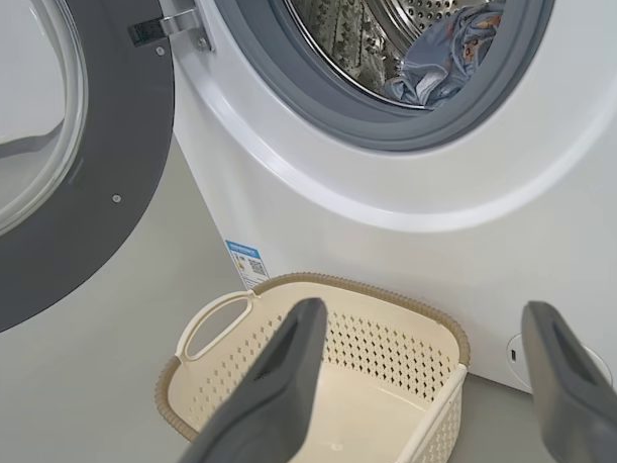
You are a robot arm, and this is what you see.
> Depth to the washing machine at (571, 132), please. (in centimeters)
31.4 centimeters
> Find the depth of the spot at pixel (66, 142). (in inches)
18.2 inches
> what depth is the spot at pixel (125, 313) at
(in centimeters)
82.2 centimeters
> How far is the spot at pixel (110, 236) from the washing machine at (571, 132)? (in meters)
0.423 meters
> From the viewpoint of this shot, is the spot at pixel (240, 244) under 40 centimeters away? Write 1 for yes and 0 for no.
0
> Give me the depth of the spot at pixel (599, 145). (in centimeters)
29.2 centimeters
